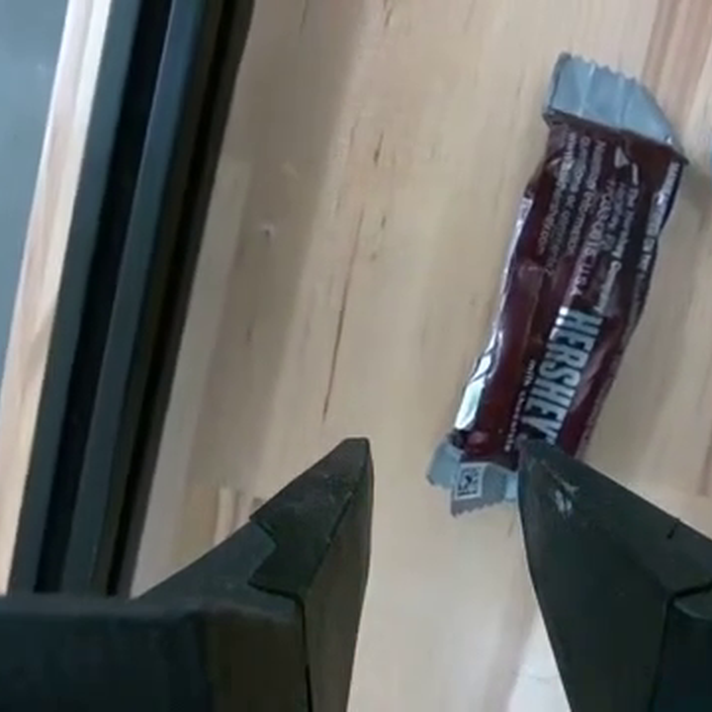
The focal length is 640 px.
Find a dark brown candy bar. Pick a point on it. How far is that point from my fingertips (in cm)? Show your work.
Where the fingertips would meet: at (453, 473), depth: about 11.0 cm
Dark brown candy bar: at (598, 198), depth: about 12.0 cm
Ahead = object depth - fingertip depth = 12.0 - 11.0 = 1.0 cm
Right of the fingertips: about 2.8 cm
Down from the fingertips: about -5.0 cm
Distance = sqrt(ahead^2 + right^2 + down^2) = sqrt(1.0^2 + 2.8^2 + (-5.0)^2) = 5.8 cm
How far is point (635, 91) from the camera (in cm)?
12.4
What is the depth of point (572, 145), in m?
0.120
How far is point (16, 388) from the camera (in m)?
0.157
